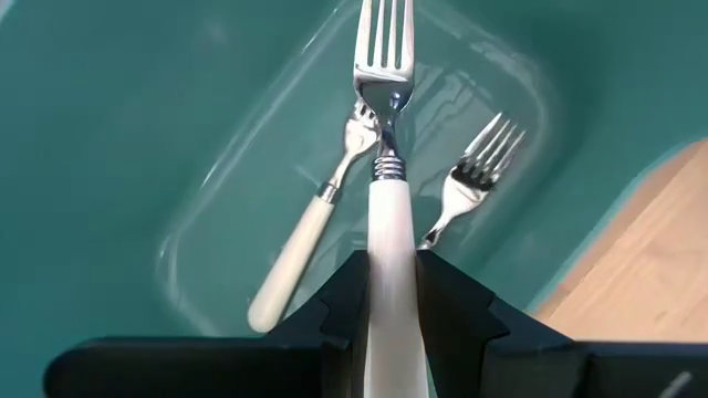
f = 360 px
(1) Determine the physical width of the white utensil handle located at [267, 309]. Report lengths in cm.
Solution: approximately 1.7 cm
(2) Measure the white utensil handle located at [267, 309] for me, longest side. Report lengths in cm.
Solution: approximately 8.6 cm
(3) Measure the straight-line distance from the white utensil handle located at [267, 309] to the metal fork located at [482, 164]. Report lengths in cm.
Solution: approximately 14.7 cm
